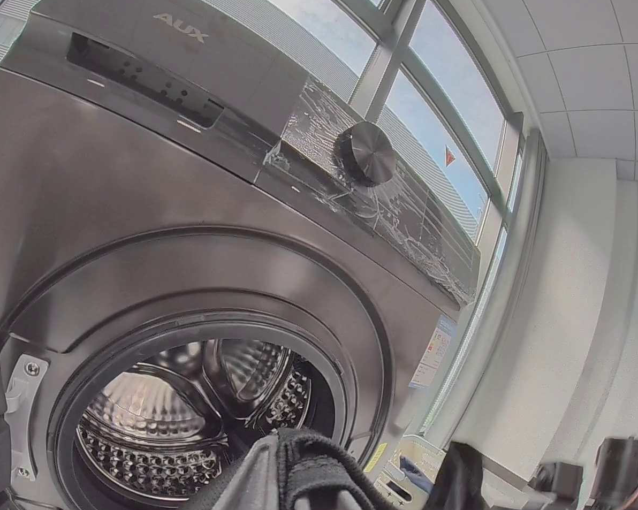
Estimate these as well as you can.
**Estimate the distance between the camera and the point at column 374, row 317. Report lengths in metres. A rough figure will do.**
0.30 meters

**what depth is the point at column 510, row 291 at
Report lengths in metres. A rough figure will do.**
1.96 meters

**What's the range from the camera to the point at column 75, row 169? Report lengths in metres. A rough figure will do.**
0.13 meters

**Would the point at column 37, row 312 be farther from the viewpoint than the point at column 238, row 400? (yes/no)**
no

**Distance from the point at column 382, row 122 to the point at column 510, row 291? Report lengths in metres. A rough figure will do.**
1.61 meters

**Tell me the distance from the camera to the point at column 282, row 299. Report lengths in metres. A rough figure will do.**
0.24 meters

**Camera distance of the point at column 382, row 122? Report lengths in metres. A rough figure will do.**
1.33 meters

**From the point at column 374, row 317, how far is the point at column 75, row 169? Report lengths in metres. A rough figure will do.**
0.30 meters

